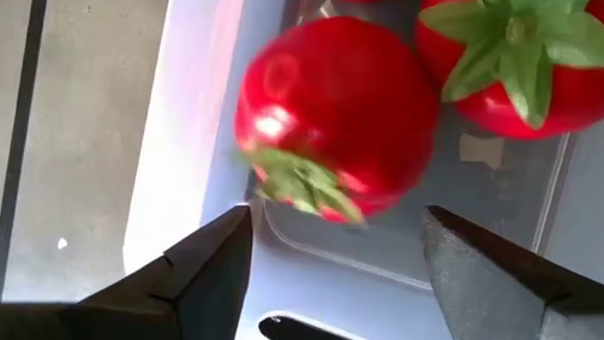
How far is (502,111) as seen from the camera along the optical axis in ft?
0.348

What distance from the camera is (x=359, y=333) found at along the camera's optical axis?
0.127 metres

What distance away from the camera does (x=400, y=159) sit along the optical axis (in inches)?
4.09

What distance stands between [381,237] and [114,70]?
1.350 metres

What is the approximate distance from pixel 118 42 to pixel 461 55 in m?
1.399

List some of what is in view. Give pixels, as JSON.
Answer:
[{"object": "clear basket", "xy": [208, 95]}]

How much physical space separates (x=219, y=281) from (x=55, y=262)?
1649 millimetres

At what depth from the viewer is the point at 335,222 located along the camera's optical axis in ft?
0.564

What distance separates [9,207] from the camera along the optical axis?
1524 millimetres

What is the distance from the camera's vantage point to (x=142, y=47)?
4.087 feet

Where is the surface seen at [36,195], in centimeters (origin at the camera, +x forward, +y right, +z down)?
(143.5, -97.9, 9.3)

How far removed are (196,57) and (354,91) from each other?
0.175 ft

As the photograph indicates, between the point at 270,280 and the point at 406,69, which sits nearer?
the point at 406,69

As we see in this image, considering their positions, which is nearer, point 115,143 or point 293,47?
point 293,47

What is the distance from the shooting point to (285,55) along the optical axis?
0.100 metres

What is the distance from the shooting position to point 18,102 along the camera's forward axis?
144.9 centimetres

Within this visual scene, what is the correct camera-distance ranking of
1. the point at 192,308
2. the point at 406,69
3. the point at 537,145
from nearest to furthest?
the point at 192,308
the point at 406,69
the point at 537,145

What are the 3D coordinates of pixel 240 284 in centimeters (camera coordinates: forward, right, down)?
(9.2, -1.4, 2.7)
